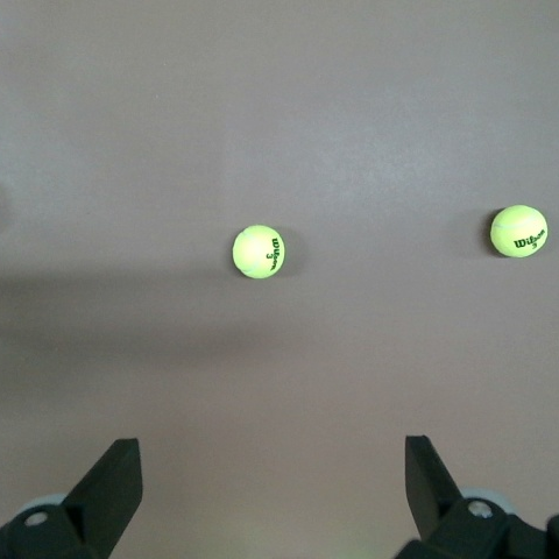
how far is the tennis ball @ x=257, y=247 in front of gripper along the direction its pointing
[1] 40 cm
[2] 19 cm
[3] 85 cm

1

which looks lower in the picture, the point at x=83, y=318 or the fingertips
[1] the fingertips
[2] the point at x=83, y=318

1

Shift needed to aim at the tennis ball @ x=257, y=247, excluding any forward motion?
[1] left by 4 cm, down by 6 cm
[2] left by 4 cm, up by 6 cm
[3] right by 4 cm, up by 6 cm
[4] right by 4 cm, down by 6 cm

2

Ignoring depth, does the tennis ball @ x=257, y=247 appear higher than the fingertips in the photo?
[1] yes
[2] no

1

